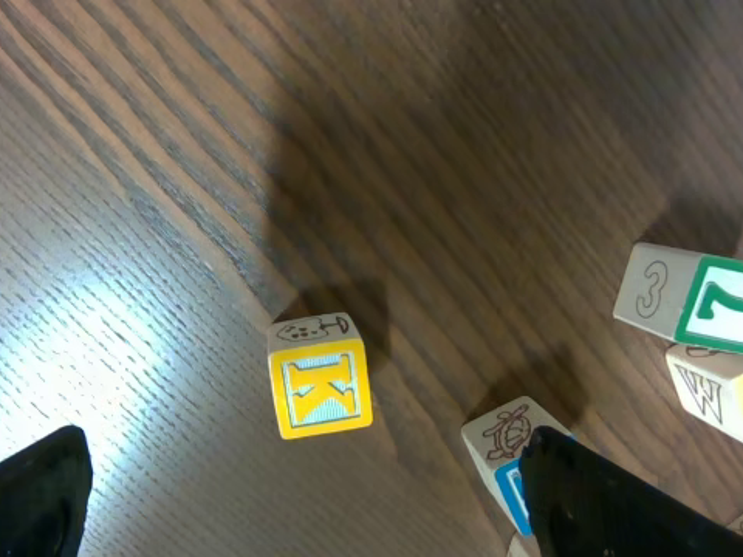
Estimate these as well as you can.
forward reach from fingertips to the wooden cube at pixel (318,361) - 6 cm.
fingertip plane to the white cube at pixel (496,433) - 7 cm.
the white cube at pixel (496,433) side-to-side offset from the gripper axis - Right 7 cm.
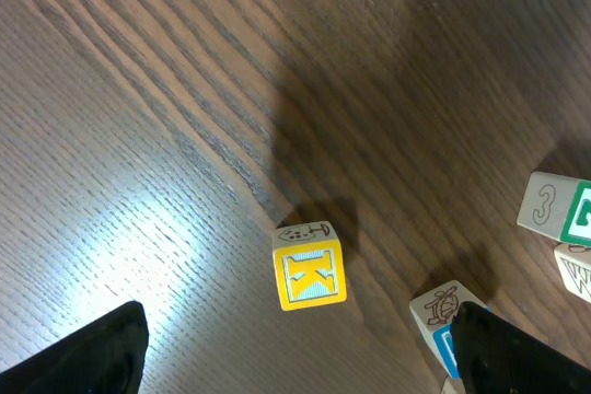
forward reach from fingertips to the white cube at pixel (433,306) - 7 cm.
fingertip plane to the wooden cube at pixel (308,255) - 6 cm.
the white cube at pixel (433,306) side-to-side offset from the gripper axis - Right 7 cm.
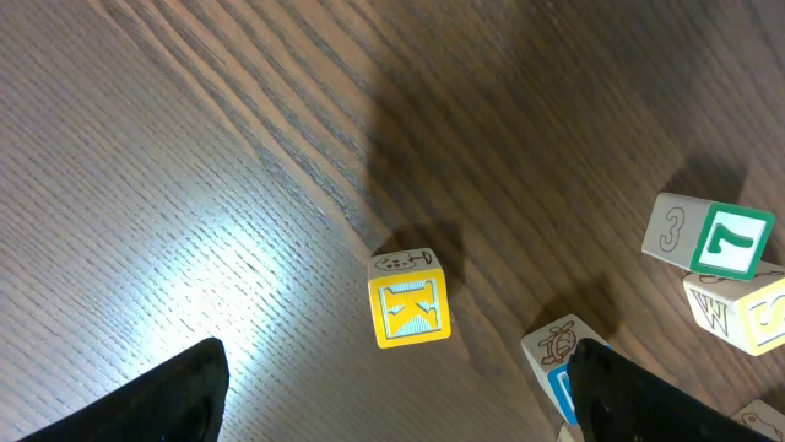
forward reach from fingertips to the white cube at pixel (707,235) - 7 cm.
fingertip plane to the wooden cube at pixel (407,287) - 6 cm.
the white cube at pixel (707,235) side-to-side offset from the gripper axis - Right 13 cm.
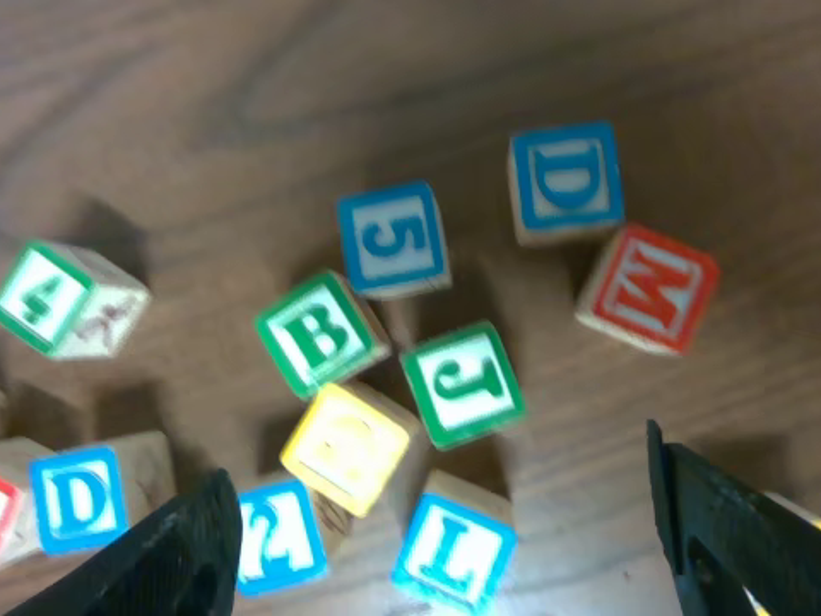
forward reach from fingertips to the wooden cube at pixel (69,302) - 9 cm.
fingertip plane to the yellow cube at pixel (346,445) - 6 cm.
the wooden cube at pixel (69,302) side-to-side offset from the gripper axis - Left 12 cm.
